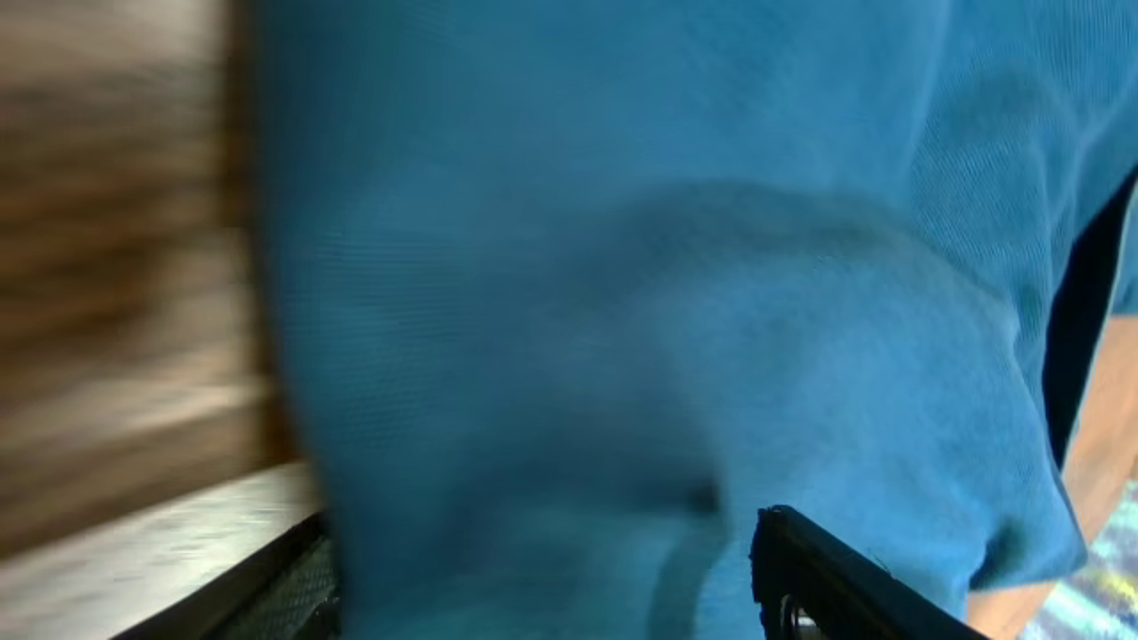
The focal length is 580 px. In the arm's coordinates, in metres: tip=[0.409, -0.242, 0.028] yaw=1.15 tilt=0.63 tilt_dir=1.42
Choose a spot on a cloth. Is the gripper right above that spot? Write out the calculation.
Cloth: pixel (673, 230)
Going straight down, the gripper lands at: (544, 505)
Offset right in the image ≈ 0.031 m
Offset up in the image ≈ 0.046 m
Image right, in the arm's axes = (cos(yaw), sin(yaw)) = (cos(1.15), sin(1.15)) = (0.408, 0.913)
Image up, in the arm's axes = (-sin(yaw), cos(yaw)) = (-0.913, 0.408)
Move = offset right * image right + offset up * image up = 0.031 * (0.408, 0.913) + 0.046 * (-0.913, 0.408) = (-0.029, 0.047) m
New position = tip + move = (0.409, -0.242) + (-0.029, 0.047) = (0.380, -0.195) m
Distance to move = sqrt((-0.029)^2 + 0.047^2) = 0.055 m
Lined up (within 0.02 m)? 0.055 >= 0.02, so no
